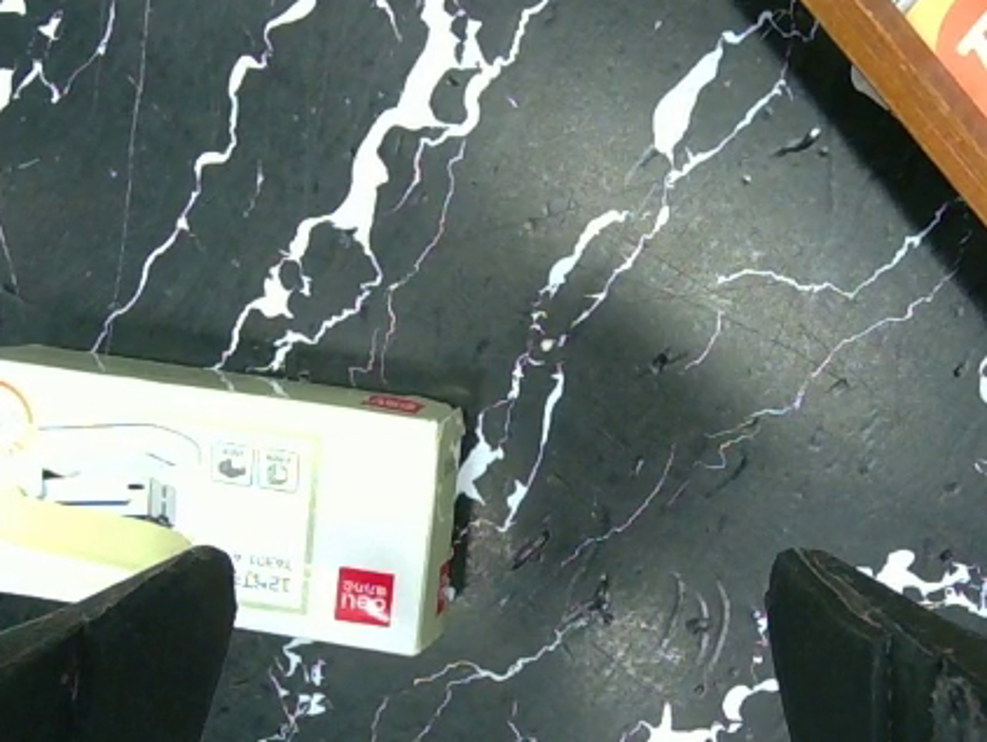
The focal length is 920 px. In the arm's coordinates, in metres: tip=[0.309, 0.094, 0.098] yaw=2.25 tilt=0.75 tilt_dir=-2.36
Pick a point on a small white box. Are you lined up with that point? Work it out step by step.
Small white box: pixel (92, 464)
Going straight down, the gripper lands at: (537, 483)
Gap right in the picture ≈ -0.095 m
Gap up in the picture ≈ 0.008 m
Picture right, in the arm's axes = (cos(yaw), sin(yaw)) = (cos(2.25), sin(2.25)) = (-0.628, 0.778)
Picture up, in the arm's axes = (-sin(yaw), cos(yaw)) = (-0.778, -0.628)
Move = gap right × picture right + gap up × picture up = -0.095 × (-0.628, 0.778) + 0.008 × (-0.778, -0.628) = (0.053, -0.079) m
Target = tip + move = (0.309, 0.094) + (0.053, -0.079) = (0.362, 0.015) m
Length of the move = √(0.053² + (-0.079)²) = 0.095 m
Lined up (within 0.02 m)? 0.095 ≥ 0.02, so no
